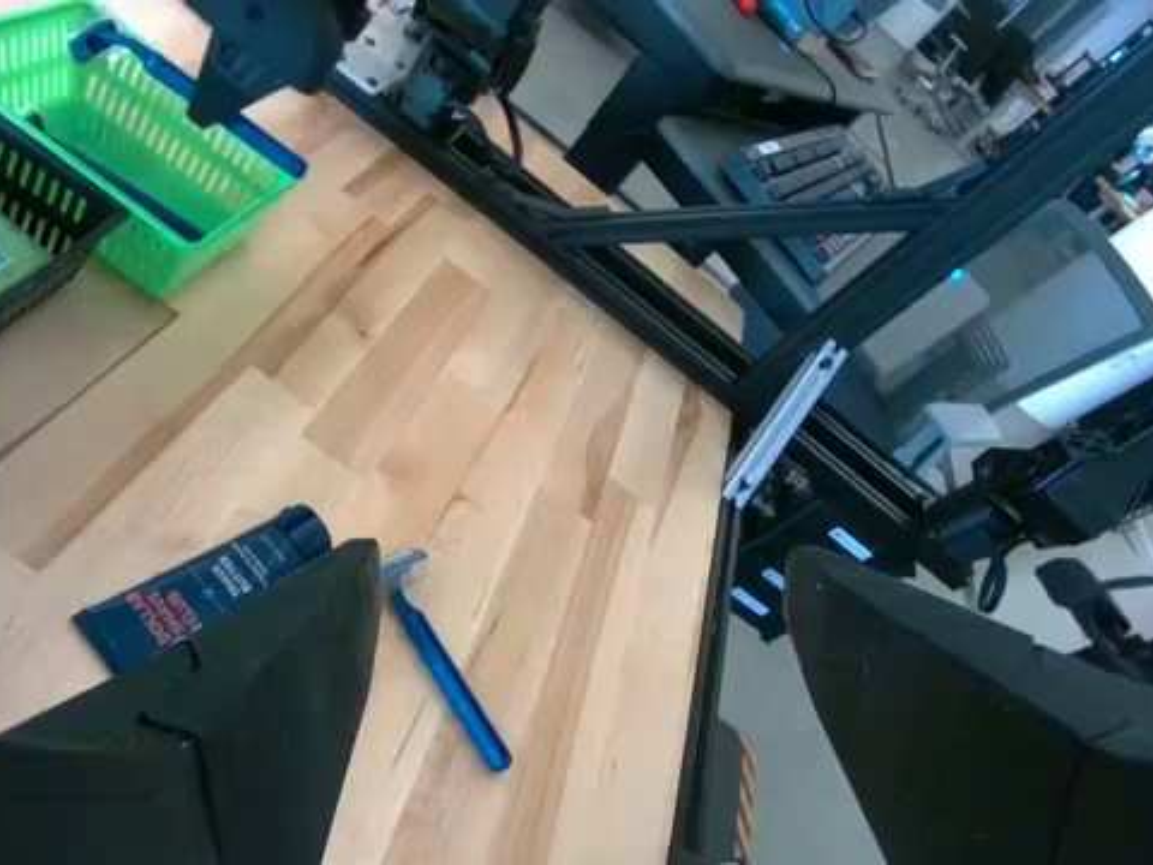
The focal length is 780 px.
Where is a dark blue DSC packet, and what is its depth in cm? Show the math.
Pixel: (154, 613)
Endpoints: (94, 645), (324, 530)
Apparent size = sqrt((324 - 94)**2 + (645 - 530)**2) = 257 px
Real size ~ 10.6 cm
Distance from the camera = focal length * real size / apparent size = 780 * 10.6 / 257 = 32.2 cm
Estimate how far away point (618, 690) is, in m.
0.441
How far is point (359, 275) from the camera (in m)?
0.509
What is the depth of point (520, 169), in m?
0.655
